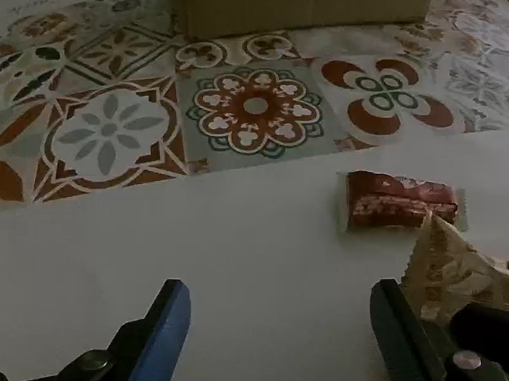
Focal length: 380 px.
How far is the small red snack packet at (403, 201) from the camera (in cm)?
17.5
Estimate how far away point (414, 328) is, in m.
0.09
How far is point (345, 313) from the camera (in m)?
0.15
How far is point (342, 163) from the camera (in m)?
0.20
